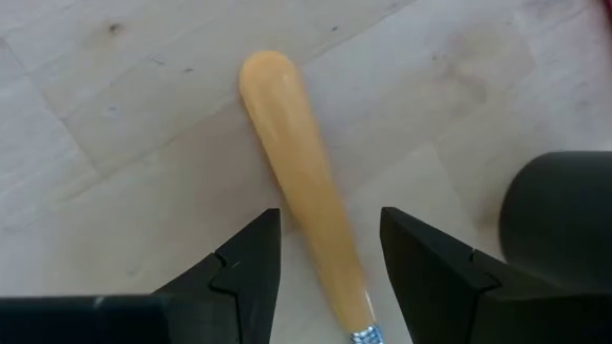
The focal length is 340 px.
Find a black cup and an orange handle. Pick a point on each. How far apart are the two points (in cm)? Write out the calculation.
Black cup: at (569, 209), depth ≈ 11.5 cm
Orange handle: at (294, 146), depth ≈ 11.0 cm
Difference across the image ≈ 9.6 cm
Depth difference = 11.5 - 11.0 = 0.5 cm
Total distance = √(difference across the image² + depth difference²) = √(9.6² + 0.5²) = 9.6 cm
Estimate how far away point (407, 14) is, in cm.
12.0
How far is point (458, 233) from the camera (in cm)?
13.2
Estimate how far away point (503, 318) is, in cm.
5.2
